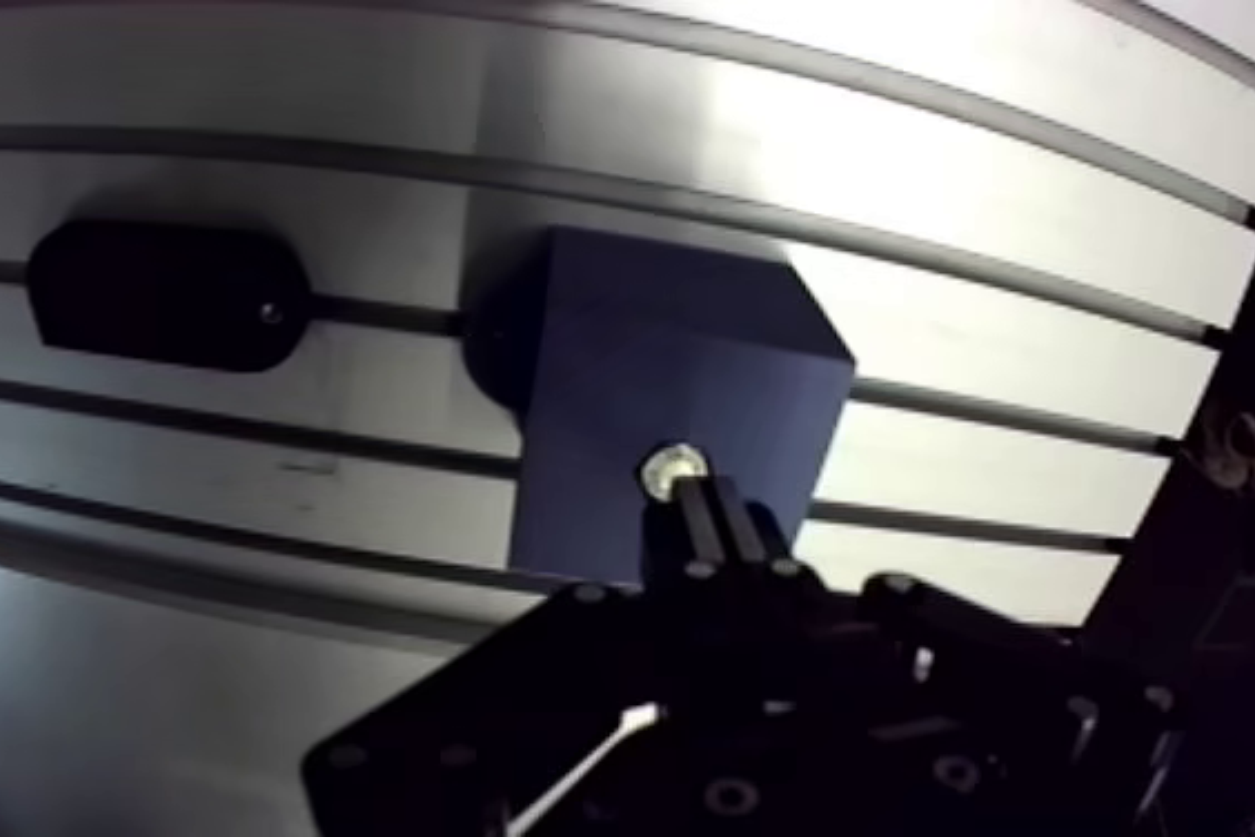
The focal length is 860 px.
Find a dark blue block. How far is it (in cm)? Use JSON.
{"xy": [695, 355], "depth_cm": 19.4}
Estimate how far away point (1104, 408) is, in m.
0.273
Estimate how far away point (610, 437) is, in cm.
20.5
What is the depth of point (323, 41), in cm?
22.2
